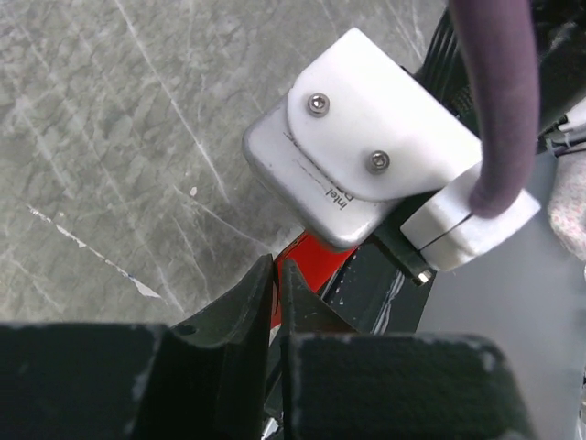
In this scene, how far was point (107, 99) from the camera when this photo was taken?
0.28 metres

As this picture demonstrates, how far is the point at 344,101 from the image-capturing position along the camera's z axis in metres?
0.09

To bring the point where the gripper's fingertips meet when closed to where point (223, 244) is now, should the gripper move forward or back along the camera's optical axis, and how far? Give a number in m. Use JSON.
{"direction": "forward", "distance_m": 0.159}

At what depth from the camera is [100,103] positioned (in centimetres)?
27.5

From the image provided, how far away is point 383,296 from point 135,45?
1.106 feet

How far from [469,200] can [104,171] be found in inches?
10.62

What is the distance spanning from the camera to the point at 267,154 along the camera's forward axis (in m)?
0.09

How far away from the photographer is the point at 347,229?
0.09 meters

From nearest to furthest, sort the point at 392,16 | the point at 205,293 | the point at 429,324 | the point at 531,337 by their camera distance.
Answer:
the point at 205,293 < the point at 429,324 < the point at 392,16 < the point at 531,337

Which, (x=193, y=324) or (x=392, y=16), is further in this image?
(x=392, y=16)

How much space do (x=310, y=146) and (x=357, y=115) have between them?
0.01m

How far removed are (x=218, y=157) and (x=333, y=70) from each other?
0.24 m

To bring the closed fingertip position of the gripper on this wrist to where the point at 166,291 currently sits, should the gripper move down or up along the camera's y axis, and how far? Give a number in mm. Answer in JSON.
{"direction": "down", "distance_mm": 36}

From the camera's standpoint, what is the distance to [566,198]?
591 mm

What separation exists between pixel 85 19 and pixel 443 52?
0.923ft

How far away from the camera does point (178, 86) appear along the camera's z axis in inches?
12.20

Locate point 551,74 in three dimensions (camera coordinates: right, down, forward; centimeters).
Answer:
(9.0, -5.1, 12.3)

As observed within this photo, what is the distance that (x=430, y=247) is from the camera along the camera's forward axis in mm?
75

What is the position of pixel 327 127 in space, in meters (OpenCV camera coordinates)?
(0.009, -0.023, 0.087)

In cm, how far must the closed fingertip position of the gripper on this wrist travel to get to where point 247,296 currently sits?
5.1

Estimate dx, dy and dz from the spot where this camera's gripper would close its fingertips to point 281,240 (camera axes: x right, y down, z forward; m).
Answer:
(-0.004, 0.000, 0.189)

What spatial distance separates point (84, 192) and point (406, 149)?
0.821ft

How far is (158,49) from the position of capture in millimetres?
306

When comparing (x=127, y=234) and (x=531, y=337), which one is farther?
(x=531, y=337)

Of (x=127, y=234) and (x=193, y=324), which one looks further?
(x=127, y=234)

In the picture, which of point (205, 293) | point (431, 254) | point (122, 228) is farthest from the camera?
point (205, 293)

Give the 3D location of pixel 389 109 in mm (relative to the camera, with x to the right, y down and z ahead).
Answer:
(23, -27, 86)
